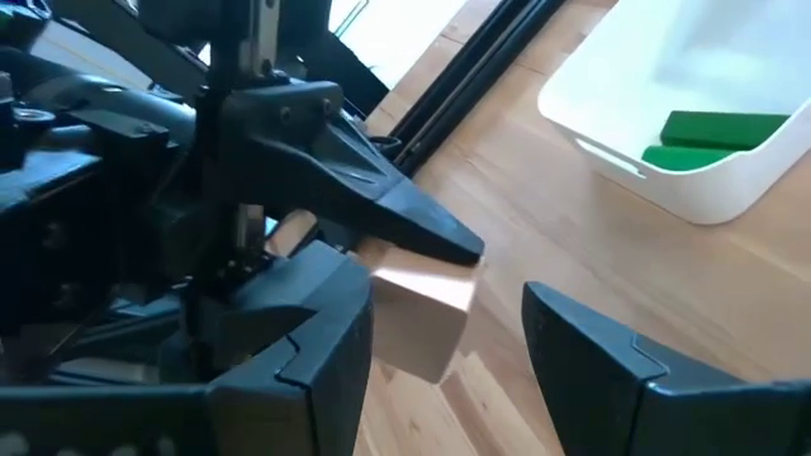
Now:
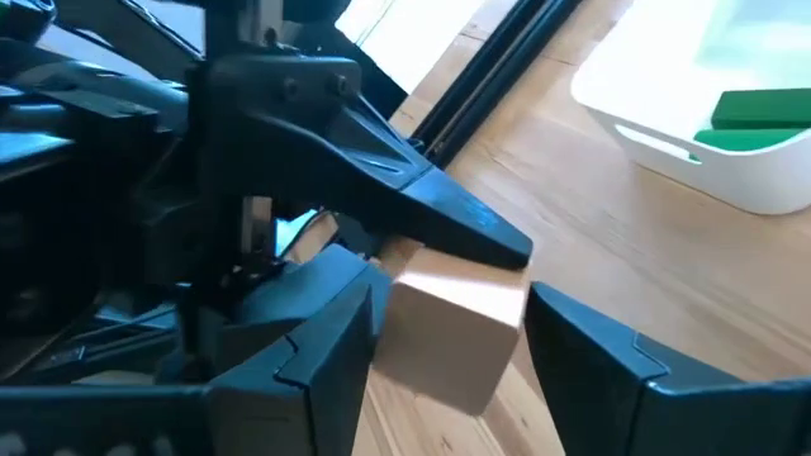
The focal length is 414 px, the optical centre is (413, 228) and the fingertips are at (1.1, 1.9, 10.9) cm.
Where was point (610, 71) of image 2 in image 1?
[574, 87]
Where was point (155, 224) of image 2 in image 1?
[168, 228]
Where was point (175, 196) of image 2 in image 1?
[183, 202]
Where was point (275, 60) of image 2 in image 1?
[273, 91]
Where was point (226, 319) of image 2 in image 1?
[223, 306]
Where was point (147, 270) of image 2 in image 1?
[161, 267]
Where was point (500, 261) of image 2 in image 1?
[456, 258]
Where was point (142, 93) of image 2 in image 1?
[151, 110]
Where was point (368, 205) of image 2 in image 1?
[348, 213]
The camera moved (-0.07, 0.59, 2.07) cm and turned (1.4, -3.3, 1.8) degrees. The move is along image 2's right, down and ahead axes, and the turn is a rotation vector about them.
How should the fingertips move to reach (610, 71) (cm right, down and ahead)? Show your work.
In image 1: (574, 87)
Lens distortion: small
Without the rotation = (574, 87) rotated by (-1.4, 3.3, -1.8) degrees = (596, 90)
Disparity in y = 90 − 71 = 19 px
Pixels from centre = 90 − 228 = -138 px
Depth = (focal length × move down − pixels from centre × move ahead) ÷ disparity = (414 × 0.59 − (-138) × 2.07) ÷ 19 = (244.26 − (-285.66)) ÷ 19 = 529.92 ÷ 19 = 27.9 cm
Right of the camera ≈ 13.4 cm
Down from the camera ≈ -10.7 cm
From the fingertips = (right, down, depth) − fingertips = (13.4, -10.7, 27.9) − (1.1, 1.9, 10.9) = (12.3, -12.6, 17.0) cm
Between the fingers? no
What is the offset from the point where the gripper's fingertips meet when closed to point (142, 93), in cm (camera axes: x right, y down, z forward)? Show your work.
In image 1: (151, 110)
Lens distortion: small
Without the rotation = (151, 110) rotated by (-1.4, 3.3, -1.8) degrees = (182, 132)
Disparity in x = 182 − 142 = 40 px
Pixels from centre = 182 − 413 = -231 px
Depth = (focal length × move right − pixels from centre × move ahead) ÷ disparity = (414 × (-0.07) − (-231) × 2.07) ÷ 40 = (-28.98 − (-478.17)) ÷ 40 = 449.19 ÷ 40 = 11.2 cm
Right of the camera ≈ -7.5 cm
Down from the camera ≈ -3.7 cm
From the fingertips = (right, down, depth) − fingertips = (-7.5, -3.7, 11.2) − (1.1, 1.9, 10.9) = (-8.6, -5.6, 0.3) cm
Between the fingers? no
